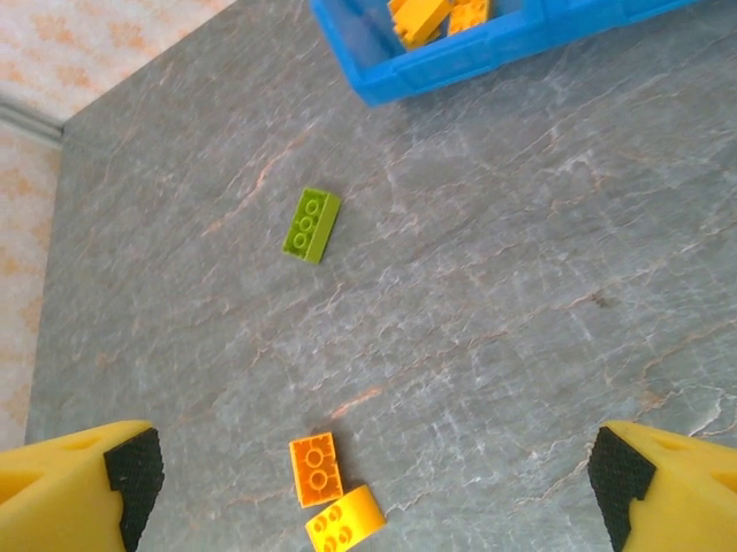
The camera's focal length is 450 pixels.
What's the sideways correction so the jaws line up with the lime green lego, in centimeters?
=> The sideways correction needed to align the end effector with the lime green lego is 6.0 cm left.
How far off are the gripper fingertips from the blue bin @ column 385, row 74, in centimeters?
=> The distance separating the blue bin from the fingertips is 30.2 cm.
What's the forward offset of the lime green lego from the fingertips along the tool axis, in centimeters?
=> The approach depth from the fingertips to the lime green lego is about 30.4 cm.
